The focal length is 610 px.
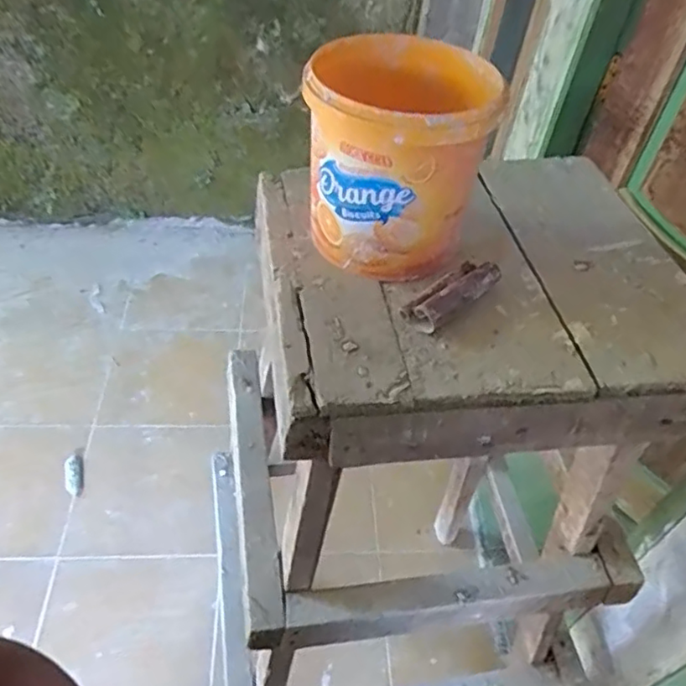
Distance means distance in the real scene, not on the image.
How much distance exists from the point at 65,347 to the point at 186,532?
2.250 ft

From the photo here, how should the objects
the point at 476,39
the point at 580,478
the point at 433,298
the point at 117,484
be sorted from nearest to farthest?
the point at 433,298 < the point at 580,478 < the point at 117,484 < the point at 476,39

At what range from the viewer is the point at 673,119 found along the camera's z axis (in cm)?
113.9

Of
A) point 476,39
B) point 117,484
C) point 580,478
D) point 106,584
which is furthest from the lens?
point 476,39

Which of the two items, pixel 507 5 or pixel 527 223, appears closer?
pixel 527 223

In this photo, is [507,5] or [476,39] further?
[476,39]

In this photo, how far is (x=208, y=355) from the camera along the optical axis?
6.261ft

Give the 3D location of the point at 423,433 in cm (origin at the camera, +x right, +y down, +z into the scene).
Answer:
(6.4, 7.2, 48.7)

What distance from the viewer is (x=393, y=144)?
17.95 inches

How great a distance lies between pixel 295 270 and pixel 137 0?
4.785 ft

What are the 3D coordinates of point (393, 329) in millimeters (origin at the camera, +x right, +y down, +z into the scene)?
(43, -12, 514)

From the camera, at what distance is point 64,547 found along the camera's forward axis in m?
1.44

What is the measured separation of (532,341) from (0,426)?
154.9 cm

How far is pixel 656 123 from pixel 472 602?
961 mm

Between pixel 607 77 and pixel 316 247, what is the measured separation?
3.036 feet

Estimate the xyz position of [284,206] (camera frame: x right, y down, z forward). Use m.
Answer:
(-0.059, -0.139, 0.623)

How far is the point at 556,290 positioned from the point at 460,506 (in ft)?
2.95

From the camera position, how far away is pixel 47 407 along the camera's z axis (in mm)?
1692

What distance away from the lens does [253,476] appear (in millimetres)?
767

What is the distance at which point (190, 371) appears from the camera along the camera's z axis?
1.85 metres

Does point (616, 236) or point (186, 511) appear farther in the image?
point (186, 511)

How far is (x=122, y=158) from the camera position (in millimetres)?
2082

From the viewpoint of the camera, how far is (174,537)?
1.52 meters
